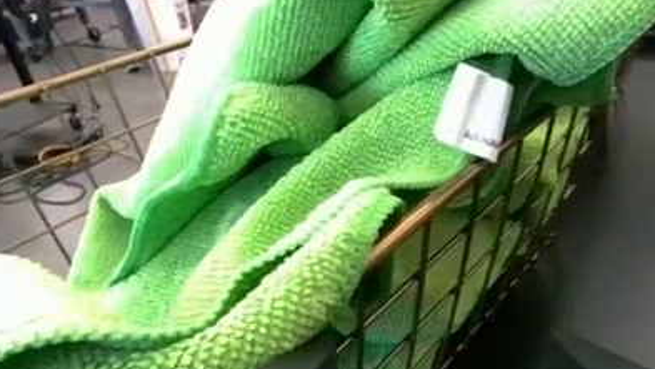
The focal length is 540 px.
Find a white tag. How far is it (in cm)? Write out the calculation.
Location: (474, 117)
Edges: (463, 149), (490, 75)
Span in the image = sqrt((490 - 463)^2 + (149 - 75)^2) = 79 px
True span: about 2.0 cm
Depth = focal length * true span / span in the image = 540 * 2.0 / 79 = 13.7 cm
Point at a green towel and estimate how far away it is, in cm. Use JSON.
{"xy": [99, 353], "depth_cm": 9.8}
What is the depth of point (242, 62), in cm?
14.6
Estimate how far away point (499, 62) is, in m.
0.137
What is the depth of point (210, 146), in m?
0.145
